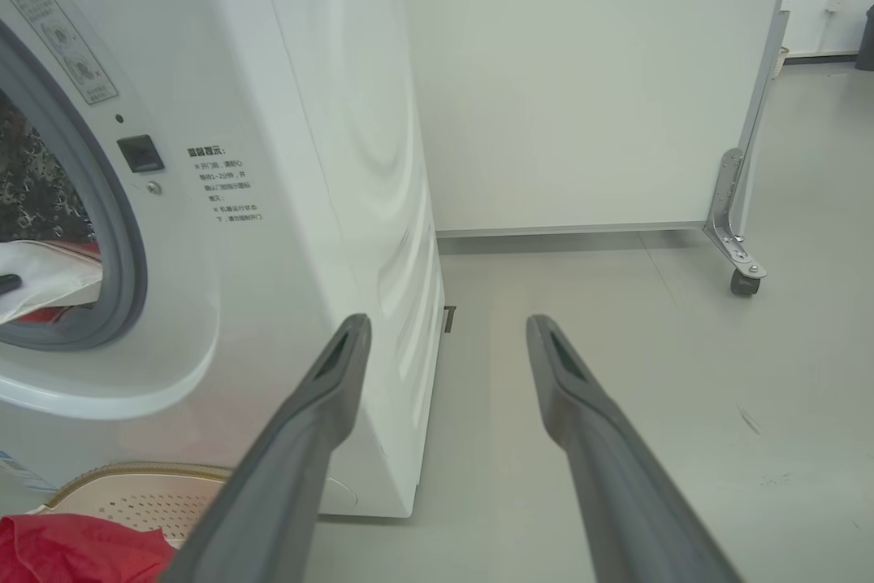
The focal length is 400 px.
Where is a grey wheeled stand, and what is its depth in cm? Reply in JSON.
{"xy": [748, 275], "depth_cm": 72.8}
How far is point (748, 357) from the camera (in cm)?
64.8
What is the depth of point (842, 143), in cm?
126.8
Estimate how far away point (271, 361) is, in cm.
32.6
